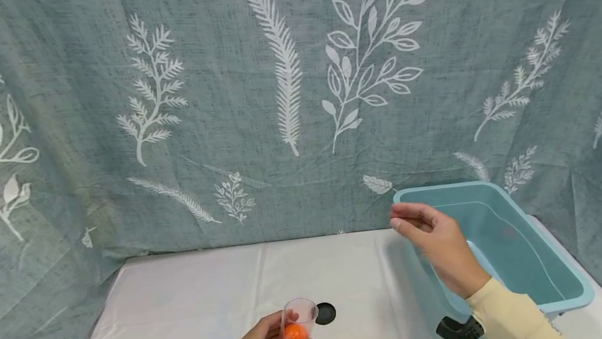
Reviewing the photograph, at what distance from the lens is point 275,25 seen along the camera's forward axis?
0.497m

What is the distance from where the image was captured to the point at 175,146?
61.9 centimetres

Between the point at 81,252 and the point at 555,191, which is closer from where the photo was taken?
the point at 81,252

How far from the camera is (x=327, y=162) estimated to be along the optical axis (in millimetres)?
643

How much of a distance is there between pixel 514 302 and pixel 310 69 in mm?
455

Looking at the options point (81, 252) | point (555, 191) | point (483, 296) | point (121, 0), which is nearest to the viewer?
point (483, 296)

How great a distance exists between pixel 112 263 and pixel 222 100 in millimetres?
462

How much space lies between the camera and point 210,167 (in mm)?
640

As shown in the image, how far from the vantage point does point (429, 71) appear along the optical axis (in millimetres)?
547

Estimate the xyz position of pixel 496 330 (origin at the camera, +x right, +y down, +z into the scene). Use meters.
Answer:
(0.216, 0.199, 0.324)

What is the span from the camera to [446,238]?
0.377 m

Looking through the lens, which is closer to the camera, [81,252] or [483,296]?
[483,296]

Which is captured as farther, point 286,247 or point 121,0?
point 286,247

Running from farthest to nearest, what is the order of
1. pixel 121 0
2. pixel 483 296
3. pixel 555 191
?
pixel 555 191 → pixel 121 0 → pixel 483 296

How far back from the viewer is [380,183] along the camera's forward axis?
69.7 cm

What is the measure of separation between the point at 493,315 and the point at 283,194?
1.483ft

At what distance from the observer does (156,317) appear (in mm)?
651

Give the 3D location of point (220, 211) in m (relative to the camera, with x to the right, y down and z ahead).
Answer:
(-0.160, 0.097, 0.706)

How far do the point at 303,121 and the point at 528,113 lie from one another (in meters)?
0.444

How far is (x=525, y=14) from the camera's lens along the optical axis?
0.491 metres

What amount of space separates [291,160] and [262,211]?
15.5 cm

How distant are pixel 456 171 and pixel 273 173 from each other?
1.302 feet

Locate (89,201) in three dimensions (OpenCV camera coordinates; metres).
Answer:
(-0.383, 0.068, 0.680)
